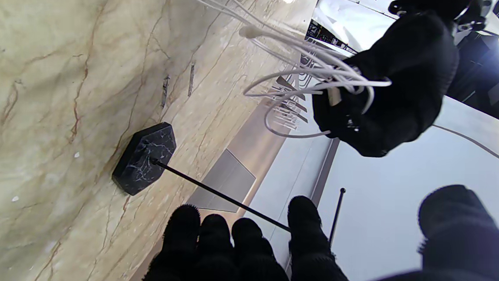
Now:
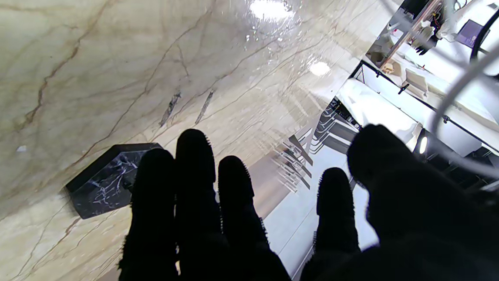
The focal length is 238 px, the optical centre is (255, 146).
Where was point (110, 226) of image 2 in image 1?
[152, 198]
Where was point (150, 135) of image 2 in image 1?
[157, 117]
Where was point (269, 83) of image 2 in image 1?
[239, 37]
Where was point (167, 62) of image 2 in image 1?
[150, 54]
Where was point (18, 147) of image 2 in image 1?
[74, 154]
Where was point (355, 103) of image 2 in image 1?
[336, 22]
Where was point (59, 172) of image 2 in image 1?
[104, 165]
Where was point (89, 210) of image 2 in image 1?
[135, 187]
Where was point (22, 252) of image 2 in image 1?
[100, 231]
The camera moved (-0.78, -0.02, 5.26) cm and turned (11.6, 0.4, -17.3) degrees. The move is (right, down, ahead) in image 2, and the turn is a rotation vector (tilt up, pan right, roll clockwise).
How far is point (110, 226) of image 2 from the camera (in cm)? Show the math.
Same point in image 1: (152, 198)
Lens distortion: small
With the camera's turn undone = (152, 198) rotated by (-11.6, -0.4, 17.3) degrees = (126, 215)
Shift in x = 126 - 110 = 16 px
Pixels from centre = 126 - 255 = -129 px
Depth = (focal length * move right - pixels from centre * move ahead) / shift = (238 * (-0.78) - (-129) * 5.26) / 16 = (-185.64 - (-678.54)) / 16 = 492.9 / 16 = 30.8 cm
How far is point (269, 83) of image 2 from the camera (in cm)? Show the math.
Same point in image 1: (239, 37)
Lens distortion: small
With the camera's turn undone = (239, 37) rotated by (-11.6, -0.4, 17.3) degrees = (262, 90)
Shift in x = 262 - 269 = -7 px, too small to triangulate
Estimated depth: about 37.9 cm
